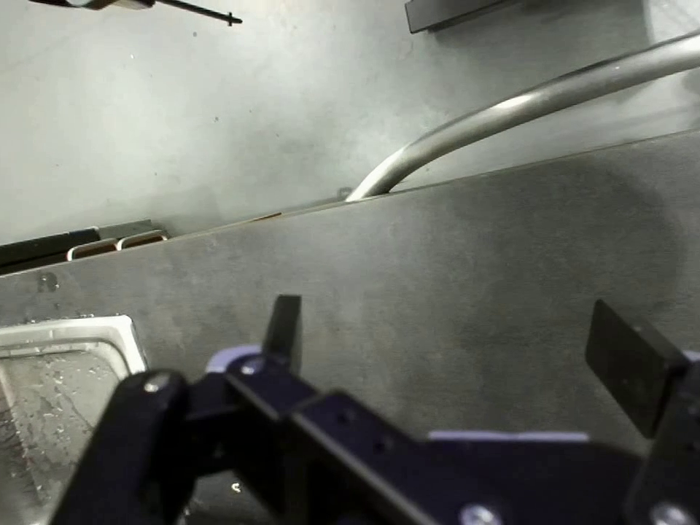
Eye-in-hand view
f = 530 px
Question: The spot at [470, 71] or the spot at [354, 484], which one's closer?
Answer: The spot at [354, 484], by the look of it.

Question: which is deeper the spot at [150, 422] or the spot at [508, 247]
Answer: The more distant is the spot at [508, 247].

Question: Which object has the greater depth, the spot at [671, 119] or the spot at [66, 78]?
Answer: The spot at [66, 78] is more distant.

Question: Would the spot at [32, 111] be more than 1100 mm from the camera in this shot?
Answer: Yep.

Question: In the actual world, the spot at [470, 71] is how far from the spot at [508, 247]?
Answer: 962 mm or so.

